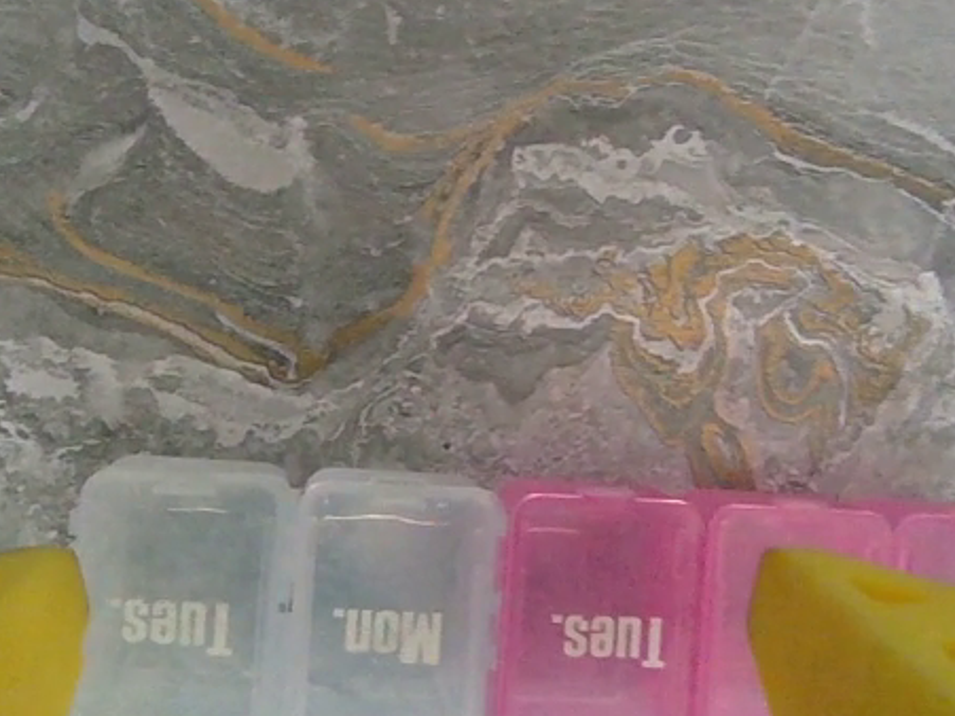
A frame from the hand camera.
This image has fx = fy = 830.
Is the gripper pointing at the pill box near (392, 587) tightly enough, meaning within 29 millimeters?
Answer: Yes.
